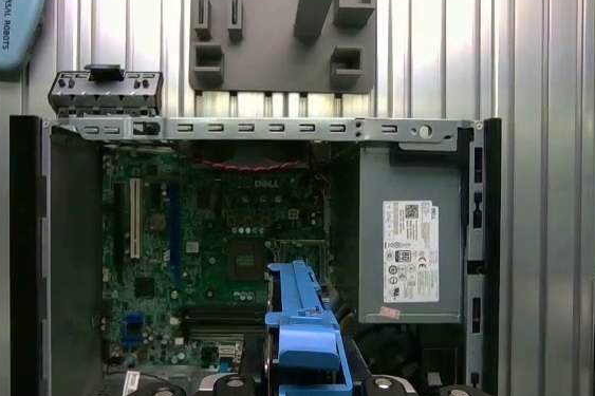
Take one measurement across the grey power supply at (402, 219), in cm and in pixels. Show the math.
Physical span ≈ 12.9 cm
Edges: (402, 151), (402, 321)
Apparent span = 321 − 151 = 170 px
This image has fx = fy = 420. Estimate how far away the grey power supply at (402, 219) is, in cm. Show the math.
Distance from the camera = focal length × physical span ÷ apparent span = 420 × 12.9 ÷ 170 = 31.9 cm
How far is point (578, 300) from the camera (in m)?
0.480
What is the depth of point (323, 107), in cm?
47.5
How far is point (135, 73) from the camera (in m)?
0.350
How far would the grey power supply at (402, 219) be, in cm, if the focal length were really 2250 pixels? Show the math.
Distance from the camera = focal length × physical span ÷ apparent span = 2250 × 12.9 ÷ 170 = 170.7 cm
